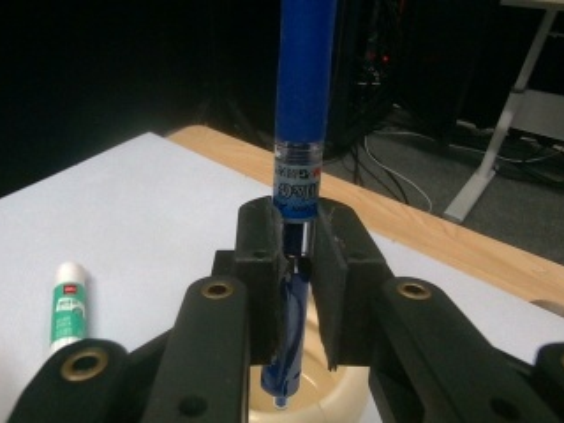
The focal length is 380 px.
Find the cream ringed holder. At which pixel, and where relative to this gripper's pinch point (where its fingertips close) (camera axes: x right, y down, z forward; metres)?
(328, 399), offset (0.020, 0.078, 0.062)

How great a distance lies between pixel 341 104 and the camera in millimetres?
1585

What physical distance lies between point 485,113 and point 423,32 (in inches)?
18.19

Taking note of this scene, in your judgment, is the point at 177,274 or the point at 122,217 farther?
the point at 122,217

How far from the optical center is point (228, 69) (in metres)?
1.528

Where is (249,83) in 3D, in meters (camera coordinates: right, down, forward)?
(-0.134, -0.517, 1.545)

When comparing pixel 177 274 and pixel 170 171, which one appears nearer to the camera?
pixel 177 274

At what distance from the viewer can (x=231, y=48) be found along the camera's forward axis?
4.871 feet

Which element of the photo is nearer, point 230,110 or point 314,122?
point 314,122

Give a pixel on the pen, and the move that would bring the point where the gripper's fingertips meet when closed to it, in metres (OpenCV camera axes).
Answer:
(304,106), offset (0.004, -0.027, -0.036)

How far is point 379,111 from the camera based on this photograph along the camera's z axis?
1998 mm

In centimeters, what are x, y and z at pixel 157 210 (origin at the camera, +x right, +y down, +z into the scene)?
(-14.3, -0.1, 43.1)

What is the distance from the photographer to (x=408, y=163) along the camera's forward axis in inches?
69.48

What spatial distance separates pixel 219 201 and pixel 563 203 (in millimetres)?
1606

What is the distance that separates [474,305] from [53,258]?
395 millimetres

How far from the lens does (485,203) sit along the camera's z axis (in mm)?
1533

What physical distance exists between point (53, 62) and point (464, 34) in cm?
139.7

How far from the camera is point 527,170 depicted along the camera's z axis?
1.735m

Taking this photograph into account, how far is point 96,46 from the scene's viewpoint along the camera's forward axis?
922 millimetres
